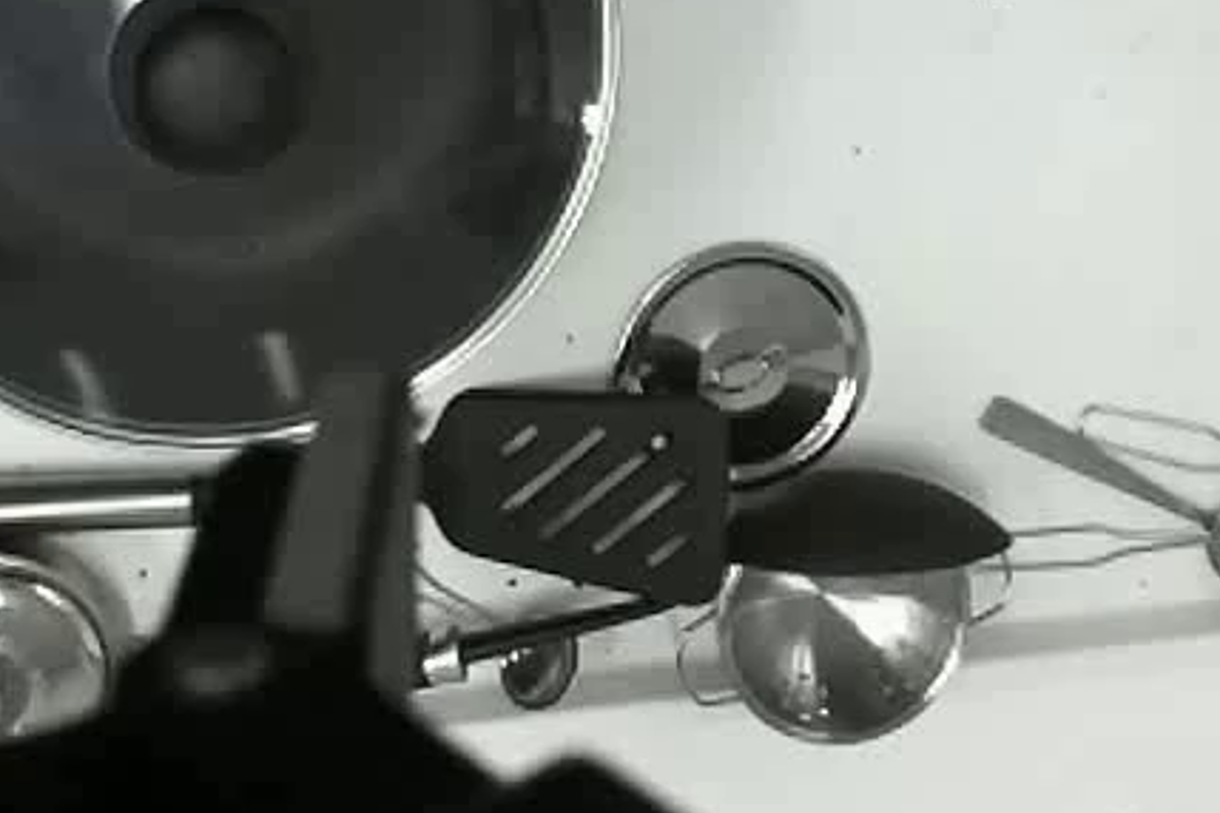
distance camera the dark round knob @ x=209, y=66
67.7cm
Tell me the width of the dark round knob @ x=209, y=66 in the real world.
5.4cm
